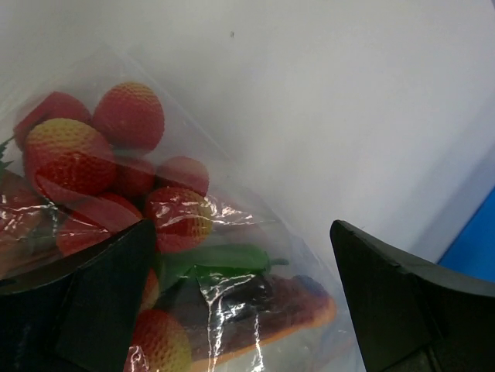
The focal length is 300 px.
In a straight line, how far is the bag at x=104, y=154 from the fingertips? Use cm. Reply in plain English.
That's about 8.4 cm.
